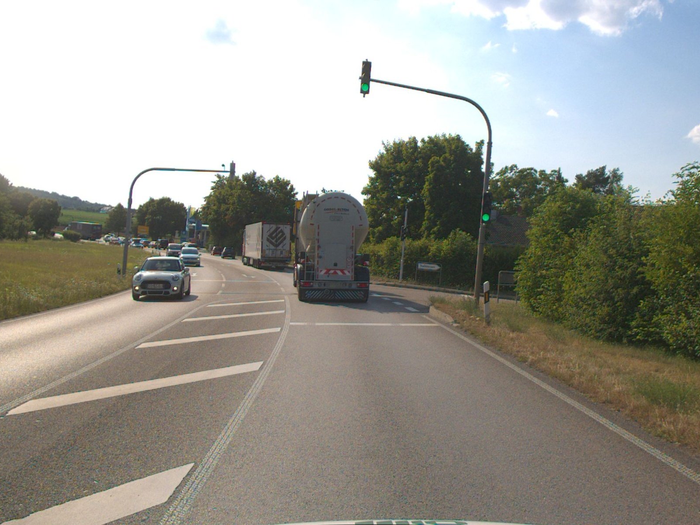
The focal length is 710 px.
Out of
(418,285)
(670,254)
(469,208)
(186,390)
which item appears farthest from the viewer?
(469,208)

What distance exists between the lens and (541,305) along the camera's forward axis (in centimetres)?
1929

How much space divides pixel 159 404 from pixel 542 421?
3854 mm

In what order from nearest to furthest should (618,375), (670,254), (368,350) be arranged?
(618,375), (368,350), (670,254)

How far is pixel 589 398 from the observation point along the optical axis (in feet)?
26.1

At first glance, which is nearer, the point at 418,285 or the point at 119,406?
the point at 119,406

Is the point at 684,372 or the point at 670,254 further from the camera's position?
the point at 670,254

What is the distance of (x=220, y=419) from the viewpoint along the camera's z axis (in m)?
6.74

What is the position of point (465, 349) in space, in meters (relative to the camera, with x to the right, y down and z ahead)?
(2.03, 1.45, 12.30)

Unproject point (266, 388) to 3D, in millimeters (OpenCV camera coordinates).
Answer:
(-994, 1427, 8438)

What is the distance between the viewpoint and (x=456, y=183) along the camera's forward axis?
157 ft

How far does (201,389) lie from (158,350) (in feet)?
12.2

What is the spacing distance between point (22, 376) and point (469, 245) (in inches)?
1426

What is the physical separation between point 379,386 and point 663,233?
8484mm

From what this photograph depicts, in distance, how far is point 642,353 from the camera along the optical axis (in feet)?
39.9

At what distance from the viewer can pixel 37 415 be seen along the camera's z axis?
6.89 meters

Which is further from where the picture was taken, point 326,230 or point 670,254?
point 326,230

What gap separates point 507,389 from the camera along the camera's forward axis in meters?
8.47

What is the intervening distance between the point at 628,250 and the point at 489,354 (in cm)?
448

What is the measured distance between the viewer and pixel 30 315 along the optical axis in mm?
18396

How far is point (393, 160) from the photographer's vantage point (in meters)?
55.9

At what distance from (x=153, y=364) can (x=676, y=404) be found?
683 cm

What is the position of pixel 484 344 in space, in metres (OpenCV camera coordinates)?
(2.50, 1.46, 13.08)
